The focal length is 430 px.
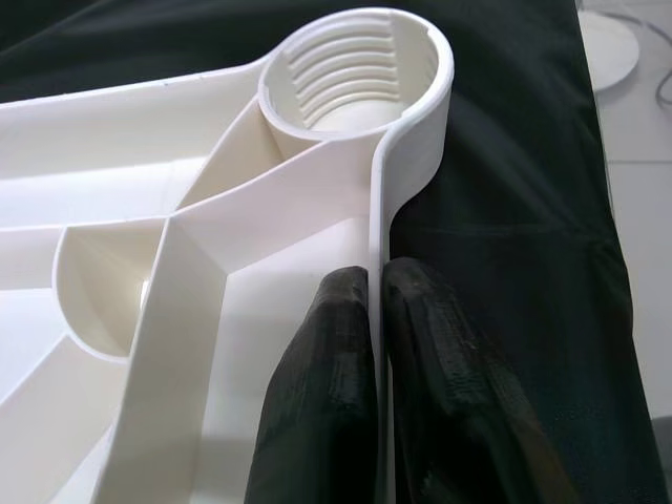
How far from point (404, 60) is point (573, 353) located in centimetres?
9.9

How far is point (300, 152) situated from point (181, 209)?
3.8cm

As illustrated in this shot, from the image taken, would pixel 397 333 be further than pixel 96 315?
No

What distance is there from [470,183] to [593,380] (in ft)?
0.217

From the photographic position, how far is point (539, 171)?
0.136 metres

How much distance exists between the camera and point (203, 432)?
120 mm

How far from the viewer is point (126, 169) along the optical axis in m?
0.189

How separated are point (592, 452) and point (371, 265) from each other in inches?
2.52

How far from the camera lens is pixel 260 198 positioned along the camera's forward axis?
0.401ft

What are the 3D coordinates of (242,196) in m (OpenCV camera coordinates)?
(-0.028, -0.015, 0.120)

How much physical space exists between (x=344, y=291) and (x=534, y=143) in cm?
10.0

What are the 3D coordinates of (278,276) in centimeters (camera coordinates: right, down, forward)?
(-2.0, 0.8, 13.8)

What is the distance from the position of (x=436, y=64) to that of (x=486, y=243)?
0.176ft

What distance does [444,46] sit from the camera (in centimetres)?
12.1

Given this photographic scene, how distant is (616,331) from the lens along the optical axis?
4.15 inches

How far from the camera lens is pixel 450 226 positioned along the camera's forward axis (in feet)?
0.430

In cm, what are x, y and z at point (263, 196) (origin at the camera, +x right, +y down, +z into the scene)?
(-2.2, -1.6, 12.2)

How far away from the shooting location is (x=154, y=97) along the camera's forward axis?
0.526 ft

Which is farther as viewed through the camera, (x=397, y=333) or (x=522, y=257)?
(x=522, y=257)

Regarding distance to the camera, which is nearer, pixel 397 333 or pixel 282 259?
pixel 397 333

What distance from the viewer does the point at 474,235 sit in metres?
0.128
